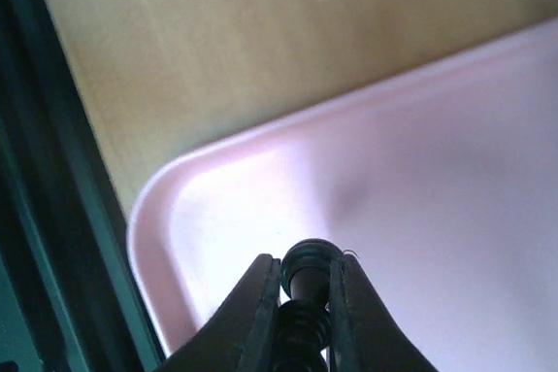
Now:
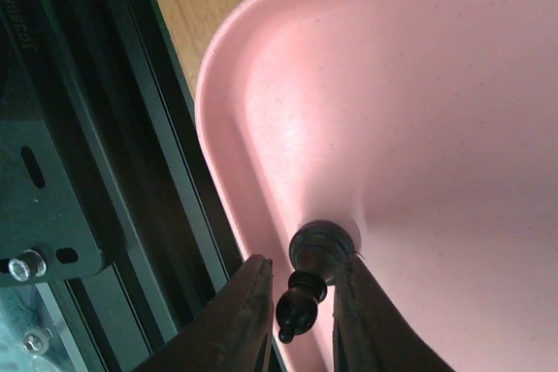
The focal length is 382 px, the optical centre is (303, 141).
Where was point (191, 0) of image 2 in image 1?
[128, 153]
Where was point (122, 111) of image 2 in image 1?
[69, 231]
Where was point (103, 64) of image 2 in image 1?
[53, 193]
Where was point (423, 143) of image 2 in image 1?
hidden
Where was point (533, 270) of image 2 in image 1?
hidden
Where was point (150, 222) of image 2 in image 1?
[91, 329]
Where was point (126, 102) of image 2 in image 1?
[73, 223]
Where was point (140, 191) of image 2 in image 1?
[82, 302]
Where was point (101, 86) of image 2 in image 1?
[51, 212]
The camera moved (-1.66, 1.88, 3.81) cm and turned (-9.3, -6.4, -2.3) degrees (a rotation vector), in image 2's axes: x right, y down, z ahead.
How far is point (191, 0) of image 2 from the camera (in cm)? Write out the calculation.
Match in image 1: (128, 153)
Lens distortion: small
Corrected for the turn = (128, 153) rotated by (9.3, 6.4, 2.3) degrees = (177, 85)
Shift in y = 85 − 0 = 85 px
Pixels from centre = 85 − 141 = -56 px
Depth = (focal length × move down − pixels from centre × move ahead) / shift = (382 × 1.88 − (-56) × 3.81) / 85 = (718.16 − (-213.36)) / 85 = 931.52 / 85 = 11.0 cm
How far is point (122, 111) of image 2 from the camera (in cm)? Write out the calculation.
Match in image 1: (69, 231)
Lens distortion: small
Corrected for the turn = (69, 231) rotated by (9.3, 6.4, 2.3) degrees = (127, 156)
Shift in y = 156 − 111 = 45 px
Pixels from centre = 156 − 141 = 15 px
Depth = (focal length × move down − pixels from centre × move ahead) / shift = (382 × 1.88 − 15 × 3.81) / 45 = (718.16 − 57.15) / 45 = 661.01 / 45 = 14.7 cm
